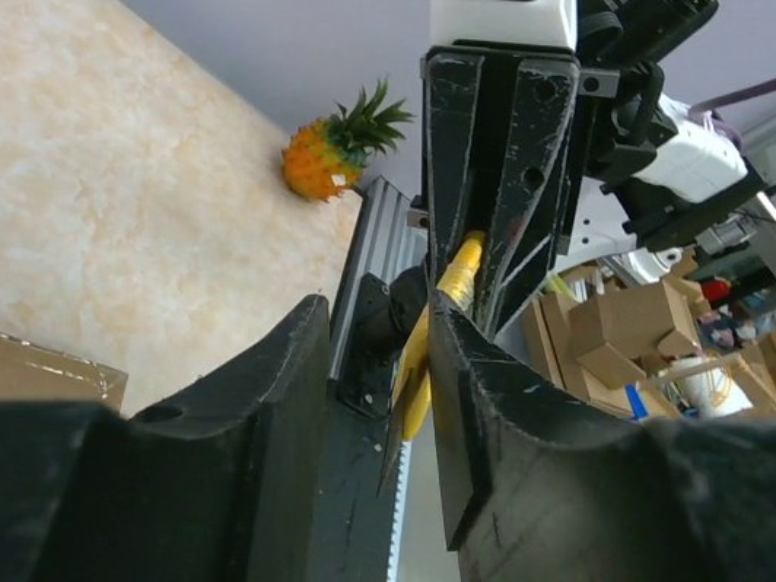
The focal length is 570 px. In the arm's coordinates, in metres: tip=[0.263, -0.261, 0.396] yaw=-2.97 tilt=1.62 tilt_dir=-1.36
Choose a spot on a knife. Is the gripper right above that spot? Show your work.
Knife: at (460, 267)
Spot straight below the gripper: (9, 576)
Offset right in the picture ≈ 0.048 m
Offset up in the picture ≈ 0.045 m
Picture right, in the arm's axes = (cos(yaw), sin(yaw)) = (cos(-2.97), sin(-2.97)) = (-0.985, -0.171)
Picture up, in the arm's axes = (-sin(yaw), cos(yaw)) = (0.171, -0.985)
Move = offset right × picture right + offset up × picture up = 0.048 × (-0.985, -0.171) + 0.045 × (0.171, -0.985) = (-0.040, -0.053) m
Target = tip + move = (0.263, -0.261) + (-0.040, -0.053) = (0.223, -0.314) m
Distance to move = √((-0.040)² + (-0.053)²) = 0.066 m
Lined up (within 0.02 m)? 0.066 ≥ 0.02, so no
